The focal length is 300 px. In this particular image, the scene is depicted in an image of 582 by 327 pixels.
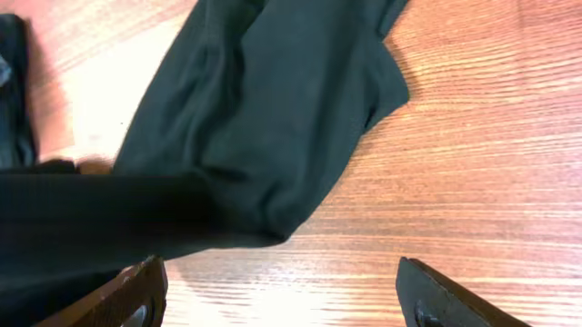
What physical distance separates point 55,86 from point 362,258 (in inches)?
17.56

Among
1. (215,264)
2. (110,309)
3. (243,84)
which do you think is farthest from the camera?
(215,264)

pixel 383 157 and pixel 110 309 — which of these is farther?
pixel 383 157

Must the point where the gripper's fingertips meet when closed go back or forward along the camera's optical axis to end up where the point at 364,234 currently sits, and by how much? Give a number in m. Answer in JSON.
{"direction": "forward", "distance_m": 0.142}

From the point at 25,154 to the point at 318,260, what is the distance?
42.9 centimetres

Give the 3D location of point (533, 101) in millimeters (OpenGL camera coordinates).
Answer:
(161, 40, -192)

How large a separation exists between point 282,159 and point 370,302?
13.7cm

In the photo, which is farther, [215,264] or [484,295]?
[215,264]

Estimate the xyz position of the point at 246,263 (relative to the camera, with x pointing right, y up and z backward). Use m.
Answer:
(-0.040, -0.097, -0.281)

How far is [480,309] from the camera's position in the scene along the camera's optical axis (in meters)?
0.06

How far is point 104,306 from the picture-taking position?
6.2 cm

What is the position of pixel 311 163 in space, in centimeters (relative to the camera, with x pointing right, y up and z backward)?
(1.9, 0.0, -24.1)

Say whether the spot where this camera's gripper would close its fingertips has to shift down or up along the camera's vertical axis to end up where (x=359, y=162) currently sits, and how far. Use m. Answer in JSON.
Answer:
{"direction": "up", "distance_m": 0.035}

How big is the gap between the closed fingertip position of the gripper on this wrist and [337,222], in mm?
157

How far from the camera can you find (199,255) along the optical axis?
0.30m

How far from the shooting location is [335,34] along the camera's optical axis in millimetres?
229

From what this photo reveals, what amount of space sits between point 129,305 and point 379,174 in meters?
0.20

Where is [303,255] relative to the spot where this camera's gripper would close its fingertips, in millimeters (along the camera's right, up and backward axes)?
(13, -47, -163)

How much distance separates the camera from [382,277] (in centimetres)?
23.2

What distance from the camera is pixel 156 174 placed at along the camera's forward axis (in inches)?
11.88

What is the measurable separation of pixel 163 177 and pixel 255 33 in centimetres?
15.5

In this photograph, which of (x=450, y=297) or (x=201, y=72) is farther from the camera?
(x=201, y=72)

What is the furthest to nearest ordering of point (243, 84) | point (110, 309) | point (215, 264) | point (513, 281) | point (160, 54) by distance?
point (160, 54)
point (215, 264)
point (243, 84)
point (513, 281)
point (110, 309)

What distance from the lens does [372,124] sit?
0.23 m

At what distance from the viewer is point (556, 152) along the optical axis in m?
0.19

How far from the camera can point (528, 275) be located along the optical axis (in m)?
0.20

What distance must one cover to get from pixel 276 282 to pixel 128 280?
0.704ft
